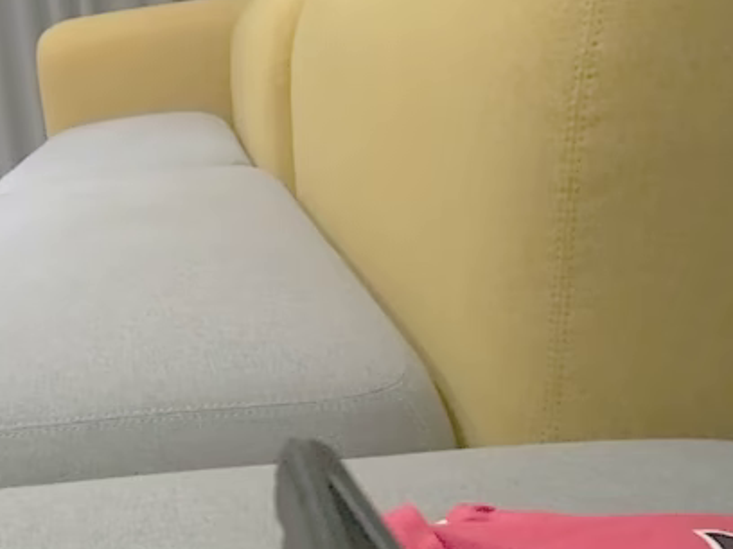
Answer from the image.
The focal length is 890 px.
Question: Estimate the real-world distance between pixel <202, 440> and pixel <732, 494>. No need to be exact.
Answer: about 33cm

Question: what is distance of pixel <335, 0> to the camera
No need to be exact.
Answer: about 131cm

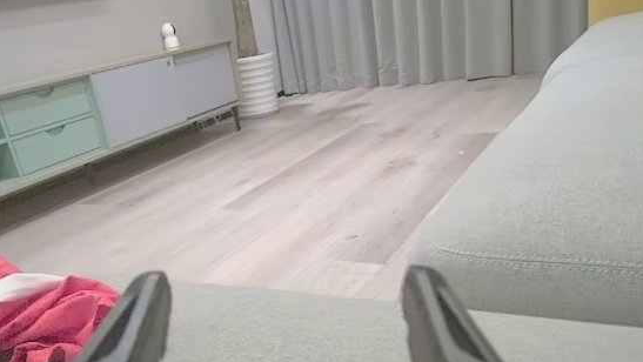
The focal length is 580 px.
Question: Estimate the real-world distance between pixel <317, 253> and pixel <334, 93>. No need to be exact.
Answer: about 284cm

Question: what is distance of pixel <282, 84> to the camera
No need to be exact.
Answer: about 448cm

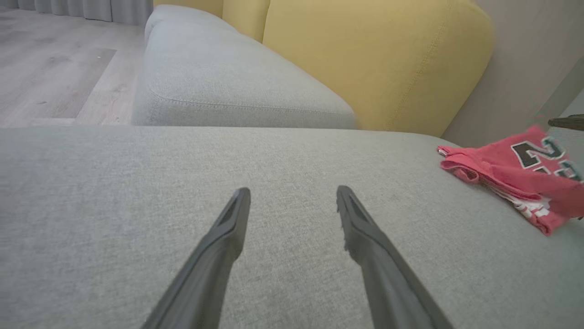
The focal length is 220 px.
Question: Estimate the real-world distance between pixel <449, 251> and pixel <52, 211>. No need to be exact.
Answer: about 29cm

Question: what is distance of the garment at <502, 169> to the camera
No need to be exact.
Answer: about 31cm

